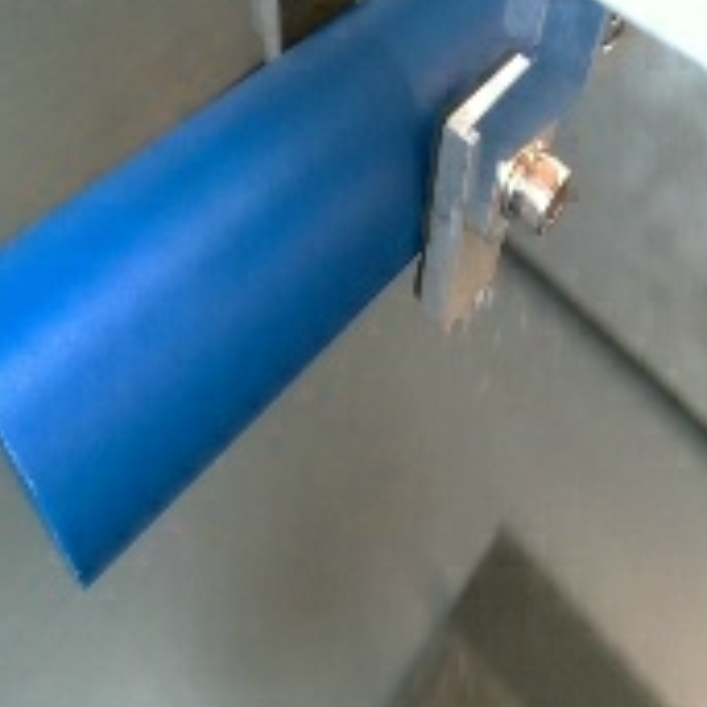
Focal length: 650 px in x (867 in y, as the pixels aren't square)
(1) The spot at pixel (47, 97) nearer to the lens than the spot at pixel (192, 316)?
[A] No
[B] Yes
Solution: [A] No
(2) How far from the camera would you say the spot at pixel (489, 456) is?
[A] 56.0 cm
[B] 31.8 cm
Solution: [B] 31.8 cm
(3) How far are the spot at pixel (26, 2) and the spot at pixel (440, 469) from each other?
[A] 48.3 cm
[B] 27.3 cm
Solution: [B] 27.3 cm
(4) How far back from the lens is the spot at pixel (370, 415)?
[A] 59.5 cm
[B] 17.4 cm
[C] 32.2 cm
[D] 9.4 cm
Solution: [C] 32.2 cm
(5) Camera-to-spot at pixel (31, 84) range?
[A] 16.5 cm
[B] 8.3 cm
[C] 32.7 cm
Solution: [C] 32.7 cm
